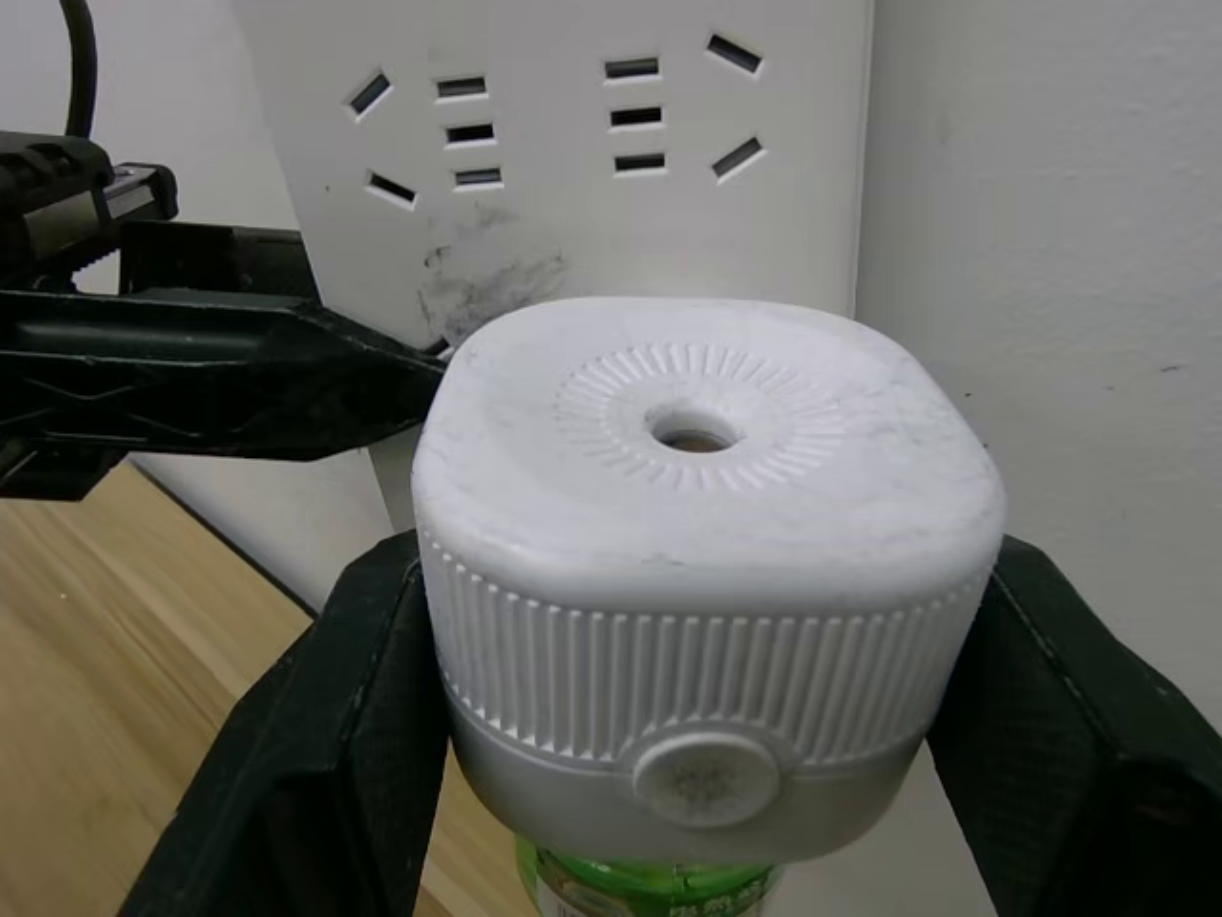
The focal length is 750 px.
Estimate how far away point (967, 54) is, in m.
0.113
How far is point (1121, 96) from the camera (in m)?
0.106
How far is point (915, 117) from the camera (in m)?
0.120
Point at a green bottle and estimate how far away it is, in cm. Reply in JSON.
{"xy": [652, 891], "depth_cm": 8.9}
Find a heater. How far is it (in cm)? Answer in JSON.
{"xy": [705, 572], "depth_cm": 5.9}
